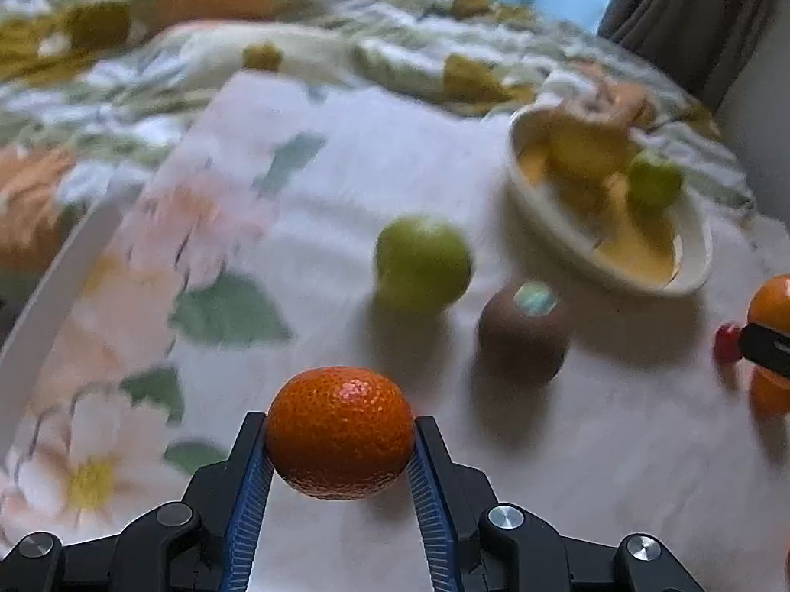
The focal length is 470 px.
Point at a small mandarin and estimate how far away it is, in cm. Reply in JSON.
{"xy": [339, 433], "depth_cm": 9.7}
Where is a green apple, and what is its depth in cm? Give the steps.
Location: (422, 261)
Edges: (373, 266), (473, 266)
Size in the image = 473 - 373 = 100 px
True size ≈ 5.2 cm
Distance = focal length * true size / size in the image = 470 * 5.2 / 100 = 24.4 cm
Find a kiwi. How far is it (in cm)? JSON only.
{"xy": [524, 328], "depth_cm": 22.4}
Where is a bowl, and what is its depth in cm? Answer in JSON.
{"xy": [677, 267], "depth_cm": 30.6}
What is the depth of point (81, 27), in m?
0.683
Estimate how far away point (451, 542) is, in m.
0.072
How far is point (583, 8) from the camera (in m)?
1.180
